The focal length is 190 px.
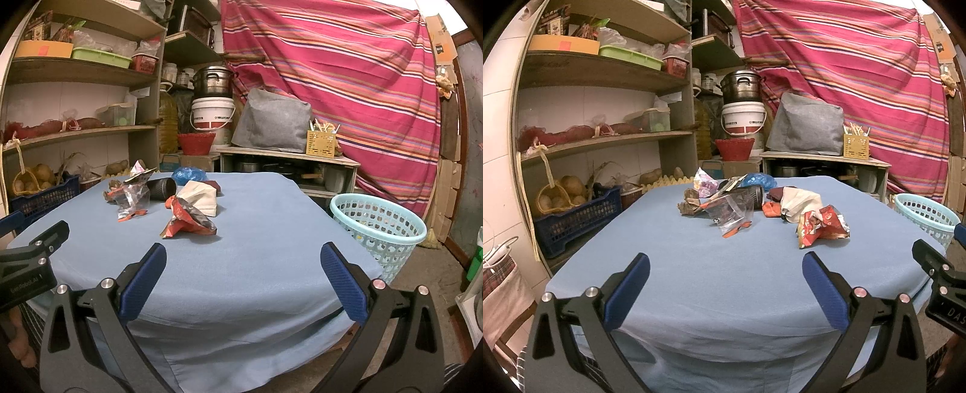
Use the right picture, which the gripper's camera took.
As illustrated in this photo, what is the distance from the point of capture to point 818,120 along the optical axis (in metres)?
0.88

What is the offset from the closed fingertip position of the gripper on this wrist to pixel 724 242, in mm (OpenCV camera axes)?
(0, 37, 170)

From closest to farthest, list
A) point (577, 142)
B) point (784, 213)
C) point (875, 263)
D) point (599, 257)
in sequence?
point (875, 263) < point (599, 257) < point (784, 213) < point (577, 142)

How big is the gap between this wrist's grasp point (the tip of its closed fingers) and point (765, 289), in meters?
0.11

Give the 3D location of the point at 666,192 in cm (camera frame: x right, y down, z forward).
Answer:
(-19.6, -2.0, 60.7)

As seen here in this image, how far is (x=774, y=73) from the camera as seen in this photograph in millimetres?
1115

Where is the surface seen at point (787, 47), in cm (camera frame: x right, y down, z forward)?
(46.6, -112.0, 98.2)

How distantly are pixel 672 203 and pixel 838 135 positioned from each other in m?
0.93

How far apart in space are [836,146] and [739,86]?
703 millimetres

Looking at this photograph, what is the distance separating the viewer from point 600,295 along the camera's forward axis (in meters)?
0.06

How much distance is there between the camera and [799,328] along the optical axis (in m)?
0.15

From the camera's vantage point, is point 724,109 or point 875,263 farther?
point 724,109

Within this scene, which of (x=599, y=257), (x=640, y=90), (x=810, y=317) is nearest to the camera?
(x=810, y=317)

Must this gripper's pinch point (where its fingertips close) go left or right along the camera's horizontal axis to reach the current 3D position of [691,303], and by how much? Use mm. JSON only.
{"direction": "left", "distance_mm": 36}

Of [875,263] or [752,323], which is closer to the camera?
[752,323]

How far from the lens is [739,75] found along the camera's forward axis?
1013 millimetres

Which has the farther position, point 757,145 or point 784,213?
point 757,145

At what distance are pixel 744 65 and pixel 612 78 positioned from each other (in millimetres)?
1059

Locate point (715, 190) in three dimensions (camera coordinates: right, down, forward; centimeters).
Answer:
(-2.6, -2.3, 51.6)

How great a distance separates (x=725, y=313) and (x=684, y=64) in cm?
105.3

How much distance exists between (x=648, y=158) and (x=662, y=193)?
0.50 m

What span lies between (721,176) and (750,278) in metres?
0.81

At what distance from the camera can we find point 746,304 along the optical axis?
0.18 metres

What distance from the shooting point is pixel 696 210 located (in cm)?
40.4

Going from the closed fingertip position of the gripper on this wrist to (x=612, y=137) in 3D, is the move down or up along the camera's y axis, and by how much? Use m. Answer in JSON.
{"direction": "up", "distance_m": 0.236}

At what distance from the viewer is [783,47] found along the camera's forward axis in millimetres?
999

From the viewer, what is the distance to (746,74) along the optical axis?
1.00 metres
